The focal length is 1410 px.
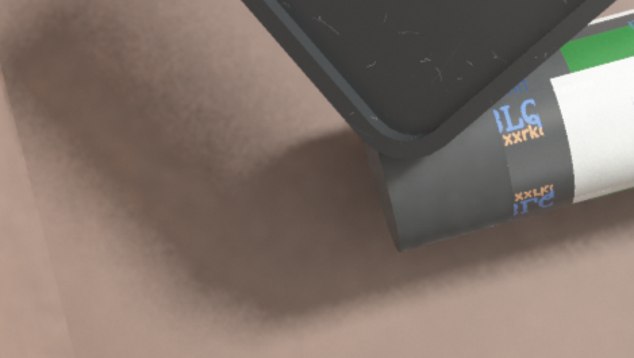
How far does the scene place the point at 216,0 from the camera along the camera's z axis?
524 mm

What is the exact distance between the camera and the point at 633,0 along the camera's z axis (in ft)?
1.719

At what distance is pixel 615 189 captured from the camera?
0.480 metres

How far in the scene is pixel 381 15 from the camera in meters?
0.446

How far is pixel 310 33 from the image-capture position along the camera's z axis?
1.492 ft

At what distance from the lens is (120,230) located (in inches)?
20.31
